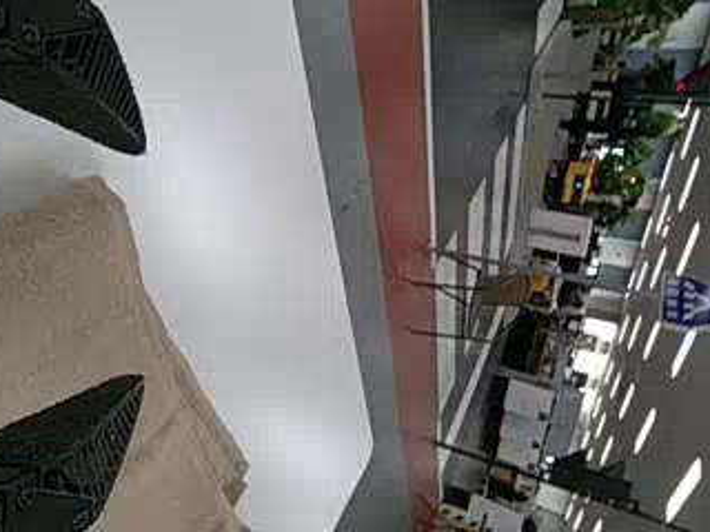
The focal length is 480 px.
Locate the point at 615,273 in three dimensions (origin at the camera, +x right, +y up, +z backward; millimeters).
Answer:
(5483, -164, -10370)

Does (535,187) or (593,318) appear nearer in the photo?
(535,187)

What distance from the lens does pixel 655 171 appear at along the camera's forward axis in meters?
10.54

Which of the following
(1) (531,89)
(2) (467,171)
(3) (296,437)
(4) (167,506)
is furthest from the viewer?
(1) (531,89)

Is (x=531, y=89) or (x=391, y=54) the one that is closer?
(x=391, y=54)

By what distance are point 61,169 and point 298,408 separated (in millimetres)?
433

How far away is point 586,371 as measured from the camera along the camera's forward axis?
8773 mm

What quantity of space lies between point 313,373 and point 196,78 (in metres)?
0.41

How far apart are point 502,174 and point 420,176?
256.3 cm

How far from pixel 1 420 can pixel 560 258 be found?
8568mm

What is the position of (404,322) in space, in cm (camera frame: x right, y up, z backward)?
(36.9, -42.5, -364.1)

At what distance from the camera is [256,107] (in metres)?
0.43

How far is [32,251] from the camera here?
0.27 m

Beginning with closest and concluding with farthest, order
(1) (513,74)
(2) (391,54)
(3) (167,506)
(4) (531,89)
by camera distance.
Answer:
(3) (167,506) < (2) (391,54) < (1) (513,74) < (4) (531,89)

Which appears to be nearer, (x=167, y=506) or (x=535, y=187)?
(x=167, y=506)

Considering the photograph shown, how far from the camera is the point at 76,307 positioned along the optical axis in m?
0.30

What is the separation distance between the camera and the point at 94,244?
0.992 ft

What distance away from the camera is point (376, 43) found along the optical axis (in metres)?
2.33

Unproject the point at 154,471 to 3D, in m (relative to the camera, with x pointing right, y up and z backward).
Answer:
(-0.162, -0.166, -0.378)

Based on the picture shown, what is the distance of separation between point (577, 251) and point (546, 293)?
5.150 ft

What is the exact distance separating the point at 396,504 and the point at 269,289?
14.865ft

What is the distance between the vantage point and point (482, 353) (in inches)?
267.85

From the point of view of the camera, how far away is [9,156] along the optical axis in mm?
258
